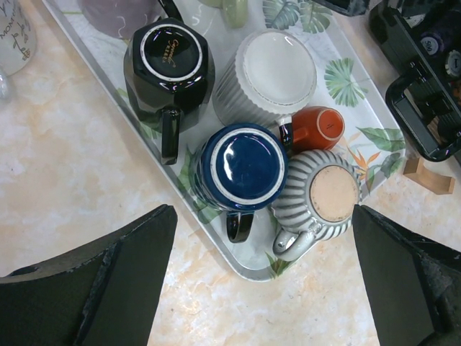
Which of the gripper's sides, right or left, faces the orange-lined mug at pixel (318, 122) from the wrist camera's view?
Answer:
right
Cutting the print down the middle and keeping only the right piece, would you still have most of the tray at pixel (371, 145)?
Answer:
yes
